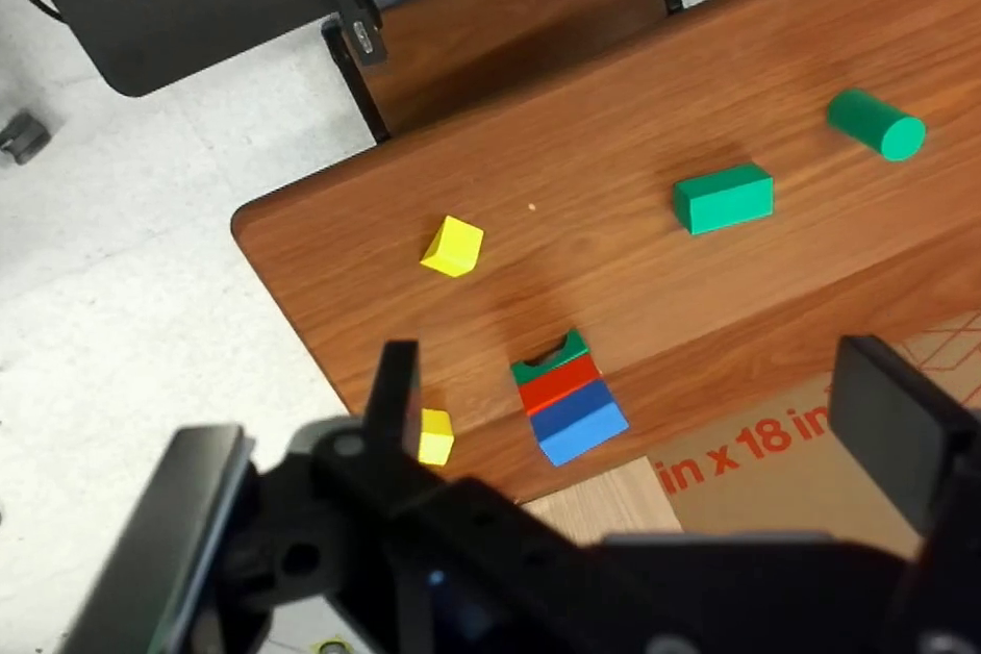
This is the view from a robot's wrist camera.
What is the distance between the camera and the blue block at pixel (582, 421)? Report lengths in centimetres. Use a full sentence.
Along the camera's viewing axis, the blue block at pixel (582, 421) is 54.3 cm out.
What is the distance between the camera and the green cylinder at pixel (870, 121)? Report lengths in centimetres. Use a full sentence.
Along the camera's viewing axis, the green cylinder at pixel (870, 121) is 50.8 cm out.
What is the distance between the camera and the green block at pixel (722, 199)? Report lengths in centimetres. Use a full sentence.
Along the camera's viewing axis, the green block at pixel (722, 199) is 52.8 cm out.
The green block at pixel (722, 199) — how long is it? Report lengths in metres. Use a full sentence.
In real life, the green block at pixel (722, 199) is about 0.069 m long.
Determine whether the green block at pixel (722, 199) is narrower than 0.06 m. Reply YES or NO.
YES
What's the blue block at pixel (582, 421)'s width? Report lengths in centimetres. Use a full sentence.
The breadth of the blue block at pixel (582, 421) is about 4.1 cm.
